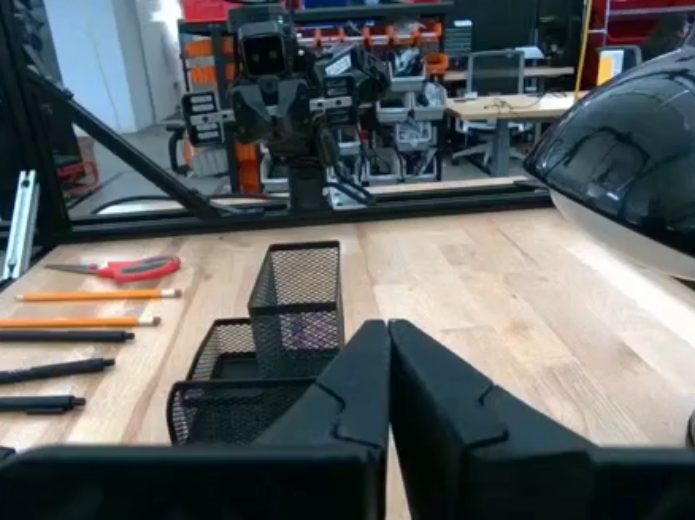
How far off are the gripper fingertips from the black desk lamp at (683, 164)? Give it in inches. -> approx. 6.6 in
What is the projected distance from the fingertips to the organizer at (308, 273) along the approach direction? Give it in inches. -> approx. 9.8 in
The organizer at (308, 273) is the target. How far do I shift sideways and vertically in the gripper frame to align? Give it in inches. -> left 1.1 in, then down 3.5 in
